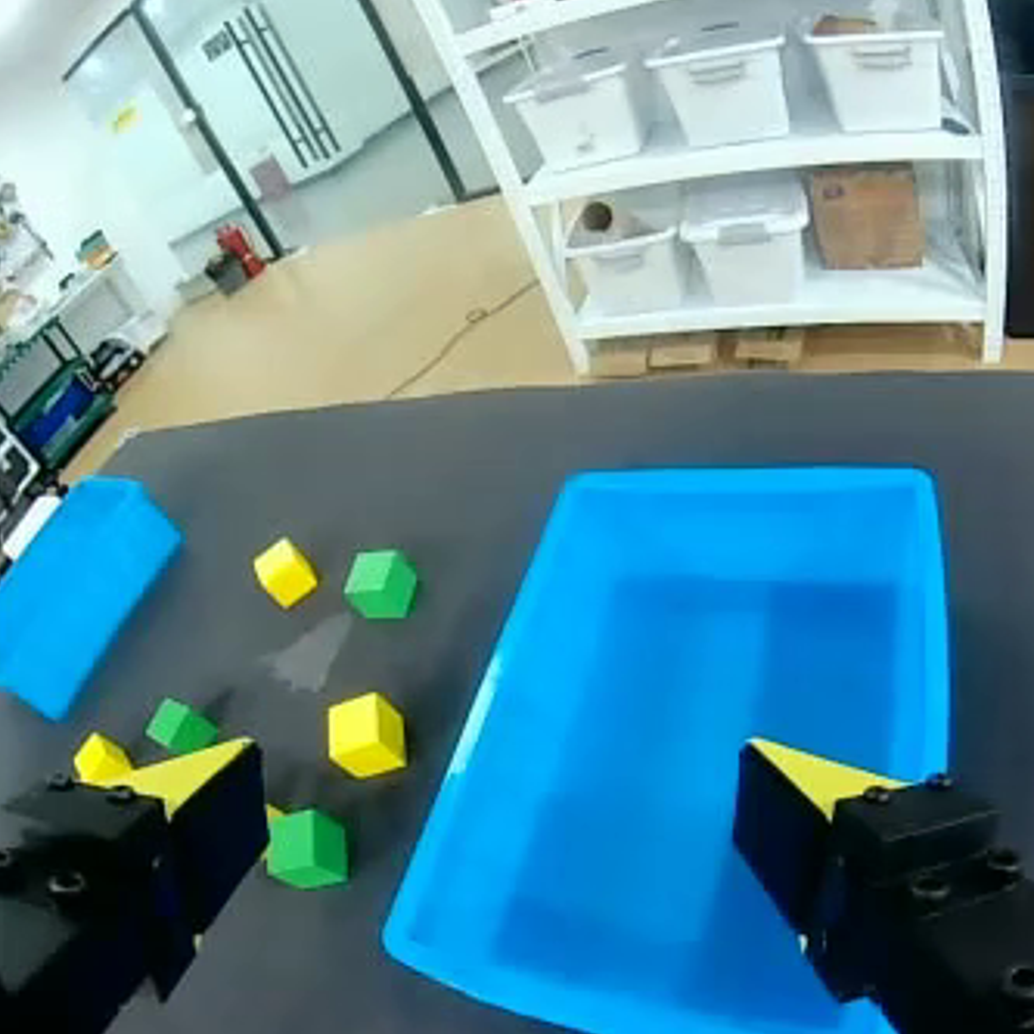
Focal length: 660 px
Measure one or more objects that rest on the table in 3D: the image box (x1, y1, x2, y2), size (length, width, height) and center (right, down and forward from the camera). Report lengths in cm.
1. green cube: [345, 550, 419, 621], [3.1, 3.0, 3.0], [-8.0, 4.5, 39.7] cm

